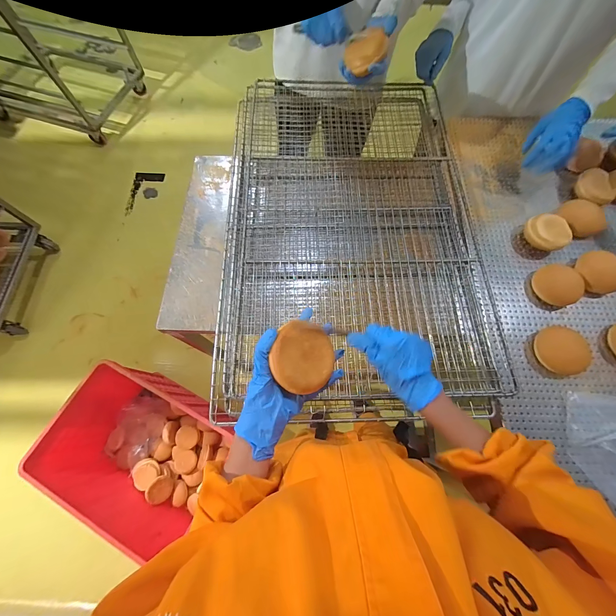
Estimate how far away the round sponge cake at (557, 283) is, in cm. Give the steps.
Endpoints: (530, 286), (585, 286)
Physical span ≈ 12.5 cm
Apparent span = 585 − 530 = 55 px
Focal length ≈ 270 px
Distance = focal length × physical span ÷ apparent span = 270 × 12.5 ÷ 55 = 61.4 cm
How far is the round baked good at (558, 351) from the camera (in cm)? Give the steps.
Endpoints: (532, 352), (592, 352)
Physical span ≈ 12.3 cm
Apparent span = 592 − 532 = 60 px
Distance = focal length × physical span ÷ apparent span = 270 × 12.3 ÷ 60 = 55.4 cm
